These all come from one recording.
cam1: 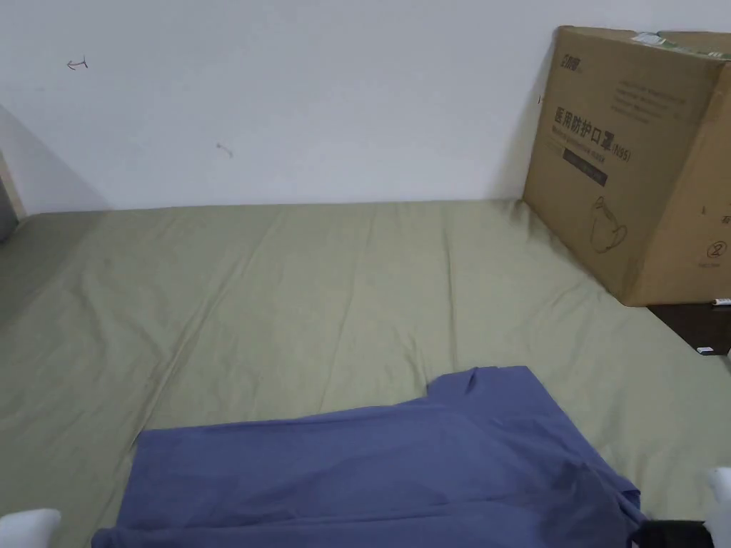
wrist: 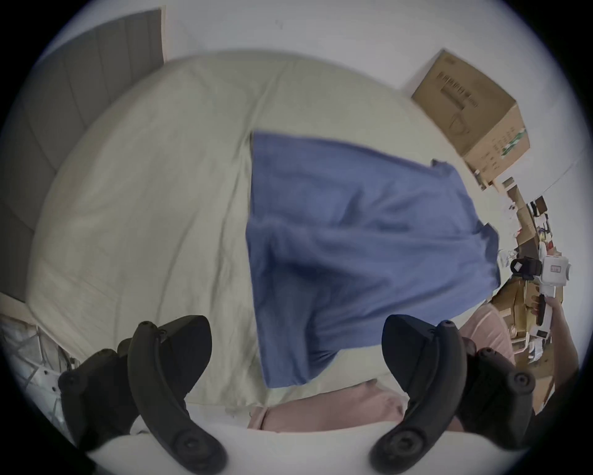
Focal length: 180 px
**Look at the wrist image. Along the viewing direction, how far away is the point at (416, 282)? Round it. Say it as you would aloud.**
twenty-three centimetres

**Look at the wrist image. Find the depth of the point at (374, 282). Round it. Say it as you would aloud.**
twenty-one centimetres

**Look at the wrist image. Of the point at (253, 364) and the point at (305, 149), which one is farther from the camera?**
the point at (305, 149)

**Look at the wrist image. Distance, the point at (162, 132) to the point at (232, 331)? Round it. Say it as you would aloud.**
thirty-four centimetres

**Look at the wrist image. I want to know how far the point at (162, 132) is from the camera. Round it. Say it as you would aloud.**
twenty-two centimetres

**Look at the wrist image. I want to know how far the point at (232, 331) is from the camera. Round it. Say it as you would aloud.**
fifteen centimetres

